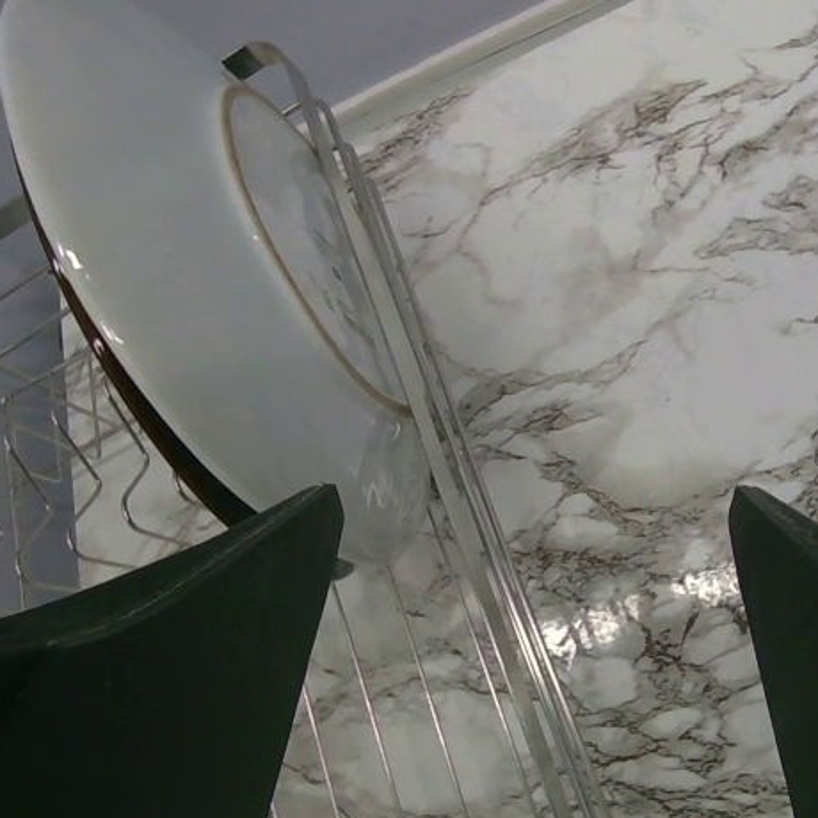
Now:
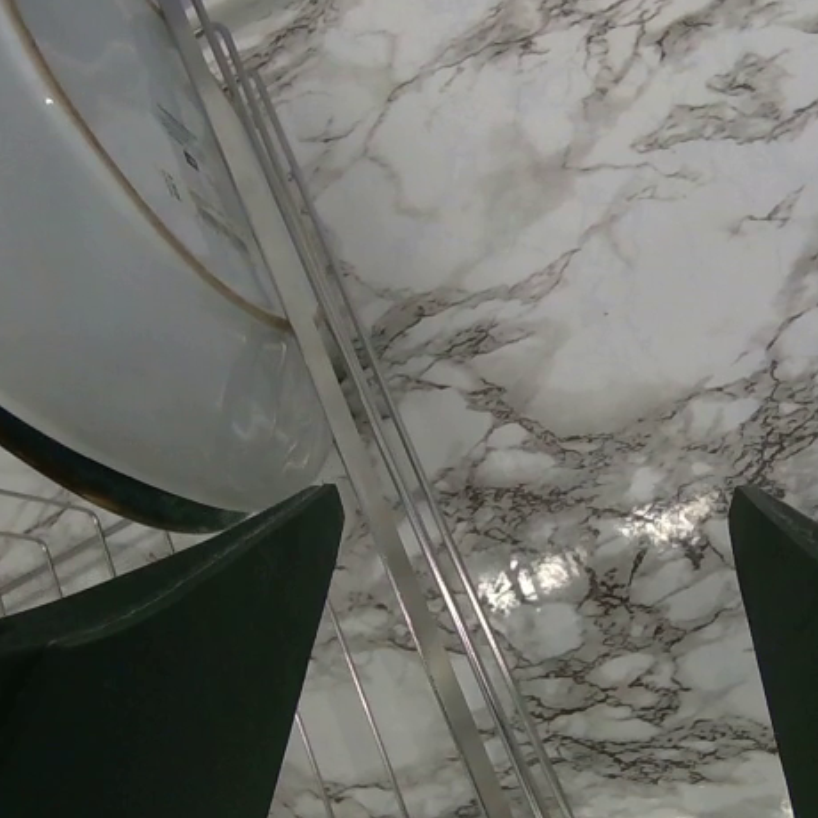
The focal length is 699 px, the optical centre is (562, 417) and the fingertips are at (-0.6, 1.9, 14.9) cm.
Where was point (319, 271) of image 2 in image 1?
[421, 354]
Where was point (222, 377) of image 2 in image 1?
[359, 454]
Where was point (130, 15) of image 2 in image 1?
[292, 151]
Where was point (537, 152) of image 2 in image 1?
[611, 254]
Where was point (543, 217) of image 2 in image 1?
[614, 312]
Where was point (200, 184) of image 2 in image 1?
[342, 293]
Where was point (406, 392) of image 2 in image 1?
[487, 460]
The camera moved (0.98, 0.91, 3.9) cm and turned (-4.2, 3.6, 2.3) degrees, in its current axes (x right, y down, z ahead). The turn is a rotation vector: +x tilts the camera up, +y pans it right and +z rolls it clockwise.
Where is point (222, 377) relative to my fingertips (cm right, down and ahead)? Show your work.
Same point in image 1: (359, 454)
Lens distortion: small
With the camera's turn undone = (359, 454) rotated by (4.2, -3.6, -2.3) degrees = (311, 412)
Parallax in x = 311 - 222 = 89 px
Pixels from centre = 311 - 562 = -251 px
Depth = (focal length * move right - pixels from centre * move ahead) / parallax = (699 * 0.98 - (-251) * 3.9) / 89 = (685.02 - (-978.9)) / 89 = 1663.92 / 89 = 18.7 cm
Right of the camera = (x - centre x) * depth / focal length = (222 - 562) * 18.7 / 699 = -9.1 cm
Down from the camera = (y - centre y) * depth / focal length = (377 - 417) * 18.7 / 699 = -1.1 cm
Offset = (right, down, depth) - fingertips = (-9.1, -1.1, 18.7) - (-0.6, 1.9, 14.9) = (-8.5, -3.0, 3.8) cm
Would closing now pinch that exact spot? no
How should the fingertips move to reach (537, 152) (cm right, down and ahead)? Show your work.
Same point in image 1: (611, 254)
Lens distortion: small
With the camera's turn undone = (611, 254) rotated by (4.2, -3.6, -2.3) degrees = (560, 198)
Parallax in y = 198 - 152 = 46 px
Pixels from centre = 198 - 417 = -219 px
Depth = (focal length * move down - pixels from centre * move ahead) / parallax = (699 * 0.91 - (-219) * 3.9) / 46 = (636.09 - (-854.1)) / 46 = 1490.19 / 46 = 32.4 cm
Right of the camera = (x - centre x) * depth / focal length = (537 - 562) * 32.4 / 699 = -1.2 cm
Down from the camera = (y - centre y) * depth / focal length = (152 - 417) * 32.4 / 699 = -12.3 cm
Offset = (right, down, depth) - fingertips = (-1.2, -12.3, 32.4) - (-0.6, 1.9, 14.9) = (-0.6, -14.2, 17.5) cm
Would closing now pinch that exact spot? no
